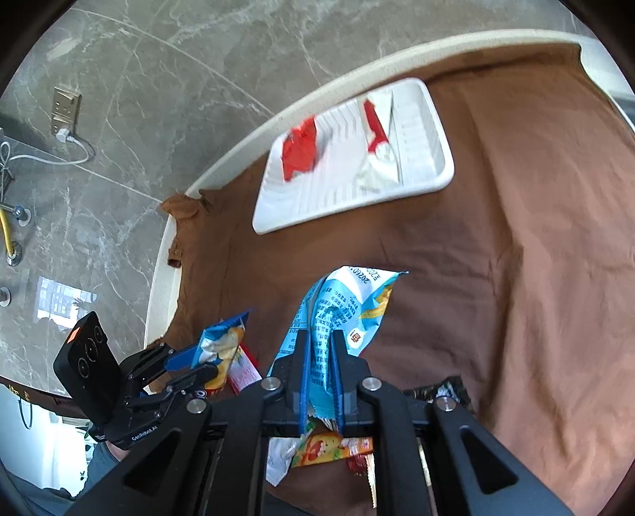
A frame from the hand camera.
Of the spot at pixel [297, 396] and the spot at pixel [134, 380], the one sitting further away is the spot at pixel [134, 380].
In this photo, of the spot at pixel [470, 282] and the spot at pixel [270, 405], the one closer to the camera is the spot at pixel [270, 405].
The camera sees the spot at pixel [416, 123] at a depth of 9.8 in.
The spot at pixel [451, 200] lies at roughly 8.1 in from the camera.
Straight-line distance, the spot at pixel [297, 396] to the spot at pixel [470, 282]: 6.9 in.
